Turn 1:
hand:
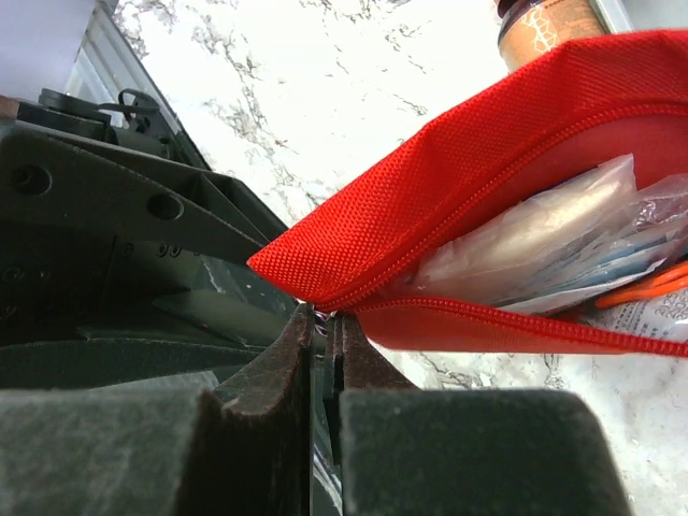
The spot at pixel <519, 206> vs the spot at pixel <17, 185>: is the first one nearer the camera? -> no
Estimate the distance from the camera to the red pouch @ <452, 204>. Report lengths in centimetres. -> about 11.7cm
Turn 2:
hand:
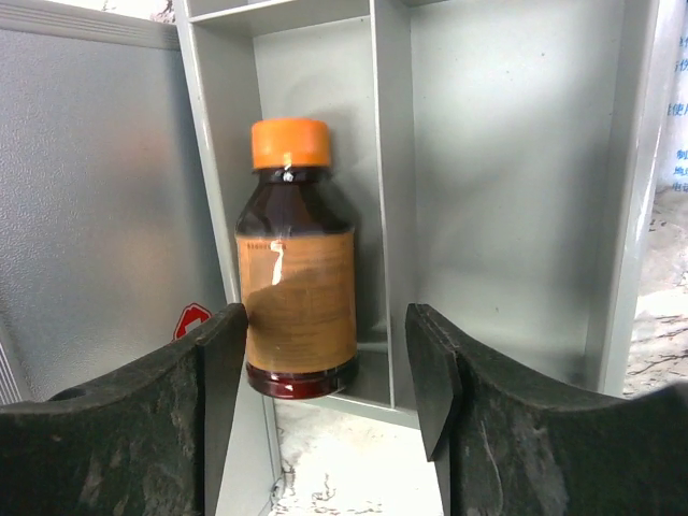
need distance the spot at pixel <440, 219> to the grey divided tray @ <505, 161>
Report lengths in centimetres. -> about 3.1cm
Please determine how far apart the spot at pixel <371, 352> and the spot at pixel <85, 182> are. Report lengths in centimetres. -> about 12.9cm
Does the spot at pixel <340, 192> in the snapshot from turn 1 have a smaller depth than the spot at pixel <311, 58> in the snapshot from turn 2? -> yes
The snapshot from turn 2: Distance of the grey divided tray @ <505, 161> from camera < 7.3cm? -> no
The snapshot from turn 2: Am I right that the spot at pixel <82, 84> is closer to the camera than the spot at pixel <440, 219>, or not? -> yes
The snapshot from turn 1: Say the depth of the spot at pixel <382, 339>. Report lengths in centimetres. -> about 15.0cm
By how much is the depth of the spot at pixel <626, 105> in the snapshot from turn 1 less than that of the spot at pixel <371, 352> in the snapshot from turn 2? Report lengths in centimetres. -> 8.4cm
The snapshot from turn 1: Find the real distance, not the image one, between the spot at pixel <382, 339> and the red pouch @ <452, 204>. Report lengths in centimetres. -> about 5.7cm
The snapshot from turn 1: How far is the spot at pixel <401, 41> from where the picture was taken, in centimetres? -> about 29.0cm
